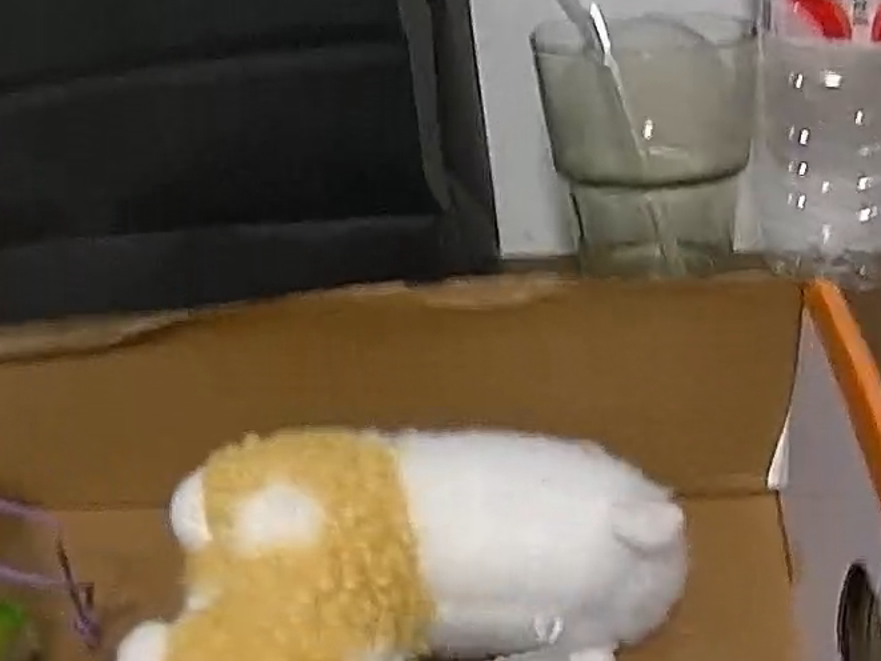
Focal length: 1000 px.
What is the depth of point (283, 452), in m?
0.225
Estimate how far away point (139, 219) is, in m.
0.345
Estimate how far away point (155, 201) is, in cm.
34.0
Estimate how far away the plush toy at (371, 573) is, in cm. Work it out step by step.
True span ≈ 12.3 cm
Endpoints: (120, 649), (662, 486)
Span in pixels = √((662 - 120)² + (649 - 486)²) = 566 px
Depth = focal length · true span / span in pixels = 1000 · 12.3 / 566 = 21.7 cm
